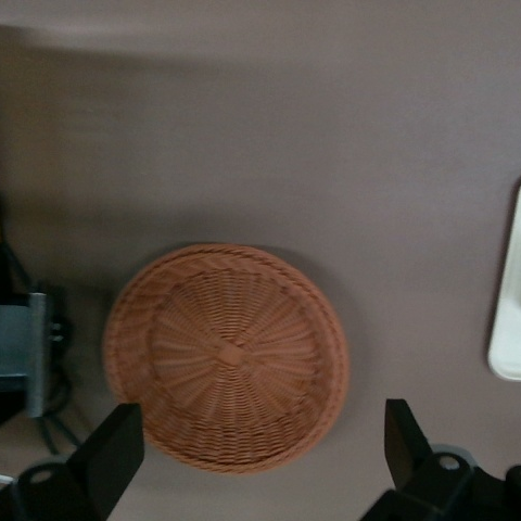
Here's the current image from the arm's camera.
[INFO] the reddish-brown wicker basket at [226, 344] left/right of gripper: left
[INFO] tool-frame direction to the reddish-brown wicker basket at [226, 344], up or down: down
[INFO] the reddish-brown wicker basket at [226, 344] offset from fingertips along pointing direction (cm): 36.1
